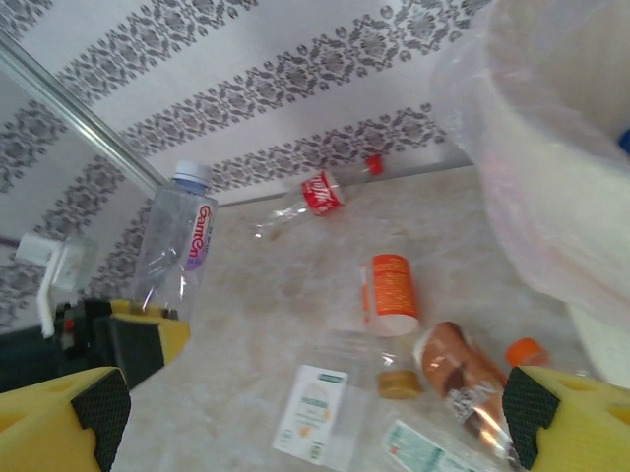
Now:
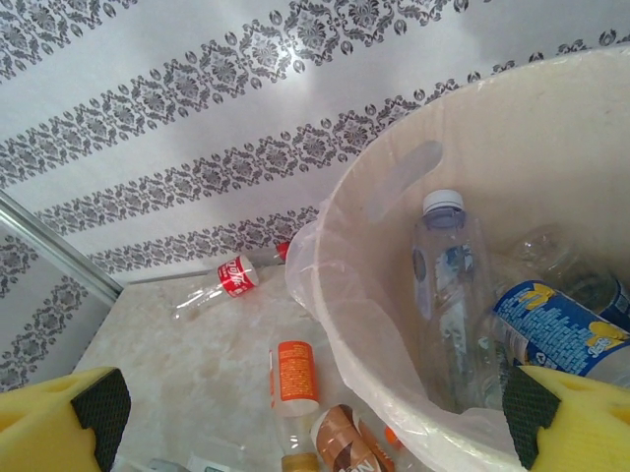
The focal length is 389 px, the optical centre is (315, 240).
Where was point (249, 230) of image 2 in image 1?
[335, 142]
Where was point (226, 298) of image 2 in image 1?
[310, 217]
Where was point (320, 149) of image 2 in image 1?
[428, 28]
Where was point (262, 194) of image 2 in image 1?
[352, 95]
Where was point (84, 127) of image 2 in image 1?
[161, 23]
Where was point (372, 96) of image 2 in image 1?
out of view
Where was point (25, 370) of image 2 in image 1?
[118, 285]
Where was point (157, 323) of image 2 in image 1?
[238, 244]
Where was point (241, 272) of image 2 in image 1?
[327, 188]
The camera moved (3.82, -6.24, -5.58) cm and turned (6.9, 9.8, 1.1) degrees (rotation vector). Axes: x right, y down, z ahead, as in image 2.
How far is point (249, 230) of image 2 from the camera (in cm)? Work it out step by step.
Match in image 1: (335, 142)
Lens distortion: small
Without the rotation = (335, 142) rotated by (-6.9, -9.8, -1.1) degrees = (267, 191)
Shift in y = 191 - 230 = -39 px
Pixels from centre = 191 - 240 = -49 px
Depth = (focal length * move down - pixels from centre * move ahead) / shift = (389 * (-6.24) - (-49) * (-5.58)) / (-39) = (-2427.36 - 273.42) / (-39) = -2700.78 / (-39) = 69.3 cm
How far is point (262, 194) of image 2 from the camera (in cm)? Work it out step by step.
Match in image 1: (352, 95)
Lens distortion: small
Without the rotation = (352, 95) rotated by (-6.9, -9.8, -1.1) degrees = (283, 146)
Shift in y = 146 - 194 = -48 px
Pixels from centre = 146 - 240 = -94 px
Depth = (focal length * move down - pixels from centre * move ahead) / shift = (389 * (-6.24) - (-94) * (-5.58)) / (-48) = (-2427.36 - 524.52) / (-48) = -2951.88 / (-48) = 61.5 cm
